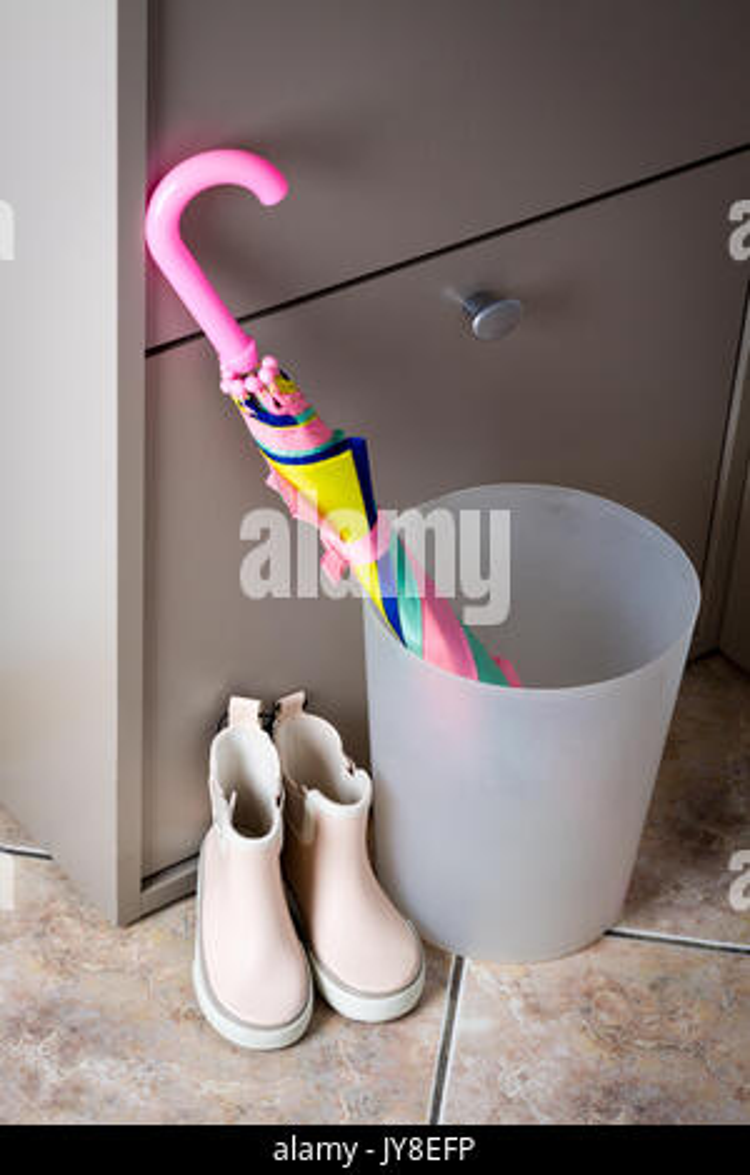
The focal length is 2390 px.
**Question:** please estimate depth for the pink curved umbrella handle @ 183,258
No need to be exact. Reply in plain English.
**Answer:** The image puts the pink curved umbrella handle @ 183,258 at a depth of 1.5 m.

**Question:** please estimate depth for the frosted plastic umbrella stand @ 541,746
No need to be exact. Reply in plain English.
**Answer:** The image puts the frosted plastic umbrella stand @ 541,746 at a depth of 1.6 m.

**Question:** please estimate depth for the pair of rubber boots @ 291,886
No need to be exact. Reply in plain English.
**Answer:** The image puts the pair of rubber boots @ 291,886 at a depth of 1.8 m.

